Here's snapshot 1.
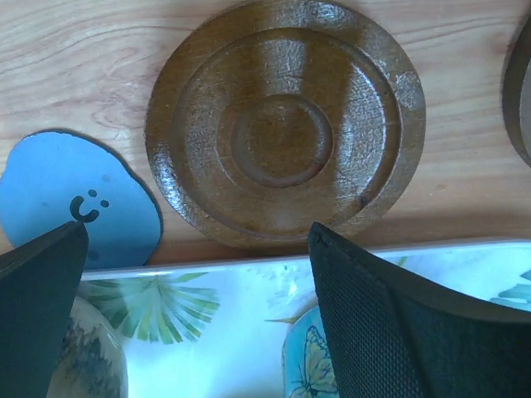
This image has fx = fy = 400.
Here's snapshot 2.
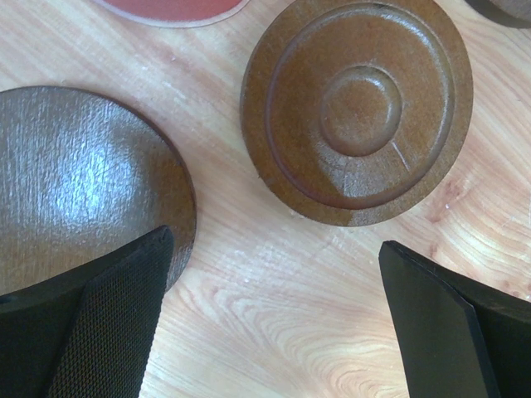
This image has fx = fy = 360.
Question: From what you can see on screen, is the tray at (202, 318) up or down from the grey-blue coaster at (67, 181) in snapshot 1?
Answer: down

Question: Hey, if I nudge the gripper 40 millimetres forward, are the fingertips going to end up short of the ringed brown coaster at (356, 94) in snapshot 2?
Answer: yes

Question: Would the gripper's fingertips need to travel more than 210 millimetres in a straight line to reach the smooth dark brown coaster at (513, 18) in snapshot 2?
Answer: no

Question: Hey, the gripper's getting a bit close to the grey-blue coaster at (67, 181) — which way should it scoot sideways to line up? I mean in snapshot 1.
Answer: left

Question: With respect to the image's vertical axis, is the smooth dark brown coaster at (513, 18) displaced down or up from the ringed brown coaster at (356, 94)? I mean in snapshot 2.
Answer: up

